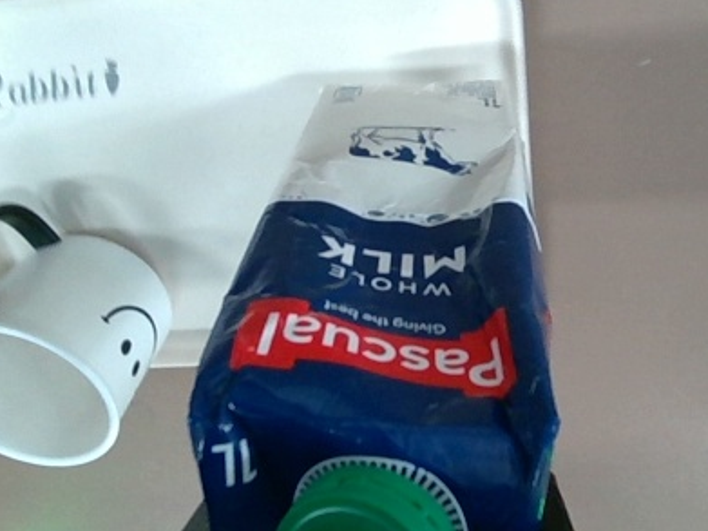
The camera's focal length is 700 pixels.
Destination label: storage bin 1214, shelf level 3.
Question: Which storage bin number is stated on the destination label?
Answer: Storage bin 1214

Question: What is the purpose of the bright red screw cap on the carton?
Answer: The screw cap on the carton is green, not red.

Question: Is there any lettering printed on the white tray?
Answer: Yes, there is lettering printed on the white tray.

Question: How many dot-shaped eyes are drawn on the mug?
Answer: Two eyes

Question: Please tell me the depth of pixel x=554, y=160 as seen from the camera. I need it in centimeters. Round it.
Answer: The picture puts pixel x=554, y=160 at a depth of 33 cm.

